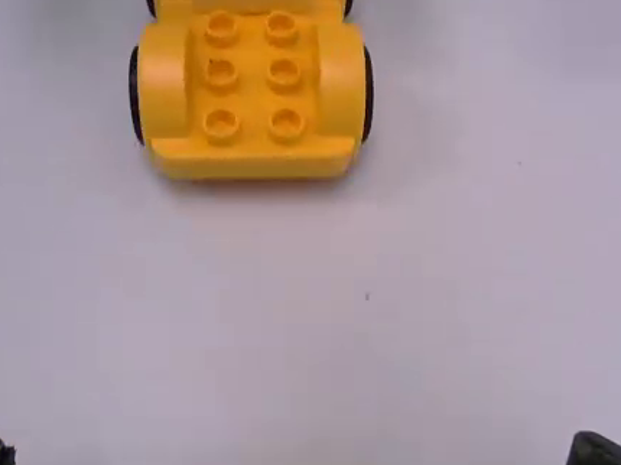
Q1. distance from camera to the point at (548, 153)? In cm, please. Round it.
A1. 17 centimeters.

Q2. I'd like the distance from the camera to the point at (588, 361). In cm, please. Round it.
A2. 14 centimeters.

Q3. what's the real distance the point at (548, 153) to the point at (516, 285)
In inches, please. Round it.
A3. 2 inches.

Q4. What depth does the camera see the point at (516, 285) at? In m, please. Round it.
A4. 0.15 meters.

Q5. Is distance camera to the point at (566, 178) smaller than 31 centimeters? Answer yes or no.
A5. Yes.

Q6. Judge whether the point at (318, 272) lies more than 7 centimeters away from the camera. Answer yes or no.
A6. Yes.

